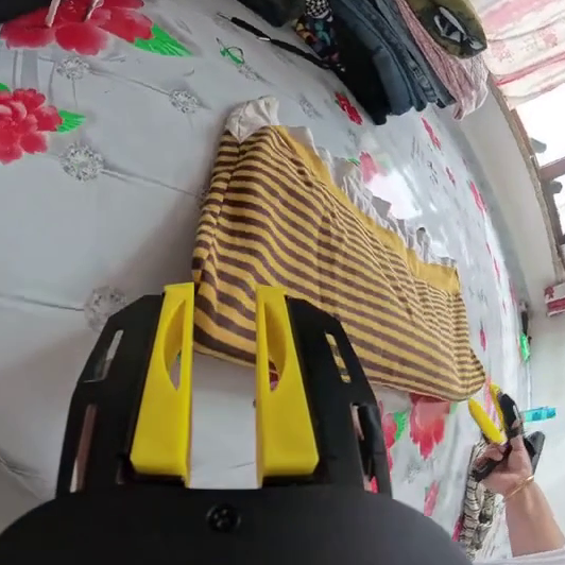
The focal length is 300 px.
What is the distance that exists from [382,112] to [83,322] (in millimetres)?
882

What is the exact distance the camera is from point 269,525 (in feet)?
0.15

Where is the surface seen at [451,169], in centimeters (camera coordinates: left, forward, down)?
(-90.2, 138.5, -58.0)

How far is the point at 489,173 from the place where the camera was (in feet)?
6.43

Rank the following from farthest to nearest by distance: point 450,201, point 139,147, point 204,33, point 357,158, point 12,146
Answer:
point 450,201 → point 357,158 → point 204,33 → point 139,147 → point 12,146

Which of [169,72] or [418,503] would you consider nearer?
[169,72]

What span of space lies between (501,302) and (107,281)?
2.01m

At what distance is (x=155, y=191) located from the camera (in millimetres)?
282

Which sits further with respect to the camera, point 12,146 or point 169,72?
point 169,72

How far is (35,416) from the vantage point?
160 mm

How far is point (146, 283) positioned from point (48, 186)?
0.13m

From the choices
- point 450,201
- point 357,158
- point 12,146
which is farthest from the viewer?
point 450,201

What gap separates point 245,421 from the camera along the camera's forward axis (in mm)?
286

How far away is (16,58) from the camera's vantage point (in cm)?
19.1

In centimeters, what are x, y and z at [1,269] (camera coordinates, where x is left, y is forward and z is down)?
(21.5, 16.4, -1.1)

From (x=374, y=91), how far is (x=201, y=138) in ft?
2.06

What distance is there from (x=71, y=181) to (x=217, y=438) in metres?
0.28

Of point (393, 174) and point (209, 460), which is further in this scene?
point (393, 174)

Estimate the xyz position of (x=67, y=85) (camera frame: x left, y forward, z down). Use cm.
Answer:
(23.0, 23.3, -22.6)

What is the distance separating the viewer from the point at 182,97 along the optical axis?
0.34 metres

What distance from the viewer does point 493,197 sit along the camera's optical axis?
2054 mm

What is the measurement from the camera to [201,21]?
0.41 metres

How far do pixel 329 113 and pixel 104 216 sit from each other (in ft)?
1.82
